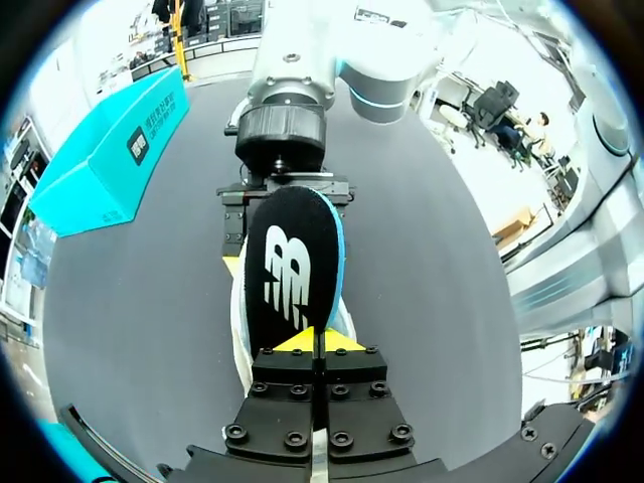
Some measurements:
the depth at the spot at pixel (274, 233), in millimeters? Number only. 123
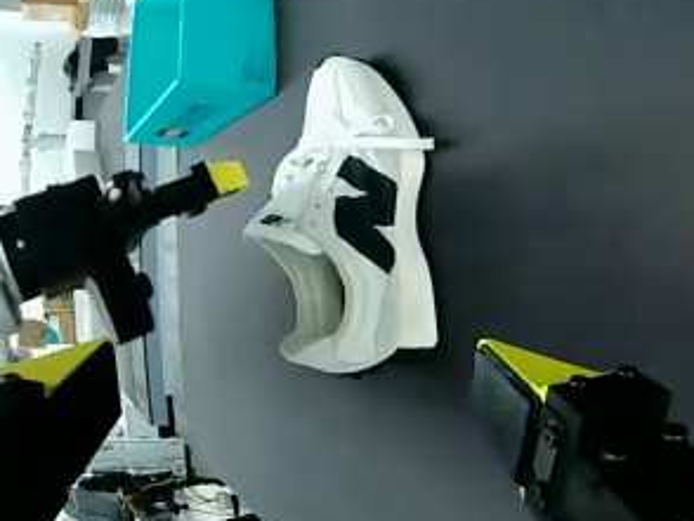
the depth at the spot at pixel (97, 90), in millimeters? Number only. 3621
